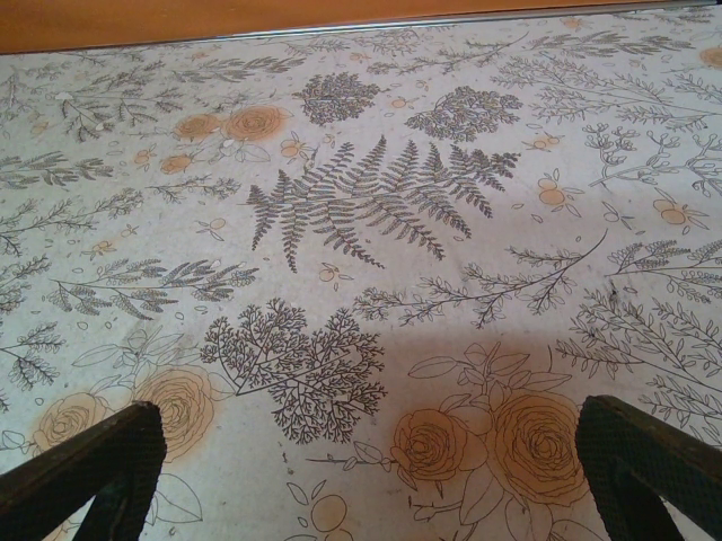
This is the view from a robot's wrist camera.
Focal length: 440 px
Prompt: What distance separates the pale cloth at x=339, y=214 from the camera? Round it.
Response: 0.23 m

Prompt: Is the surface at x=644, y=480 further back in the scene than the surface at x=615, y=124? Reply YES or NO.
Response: NO

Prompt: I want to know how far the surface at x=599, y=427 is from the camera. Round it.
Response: 0.09 m

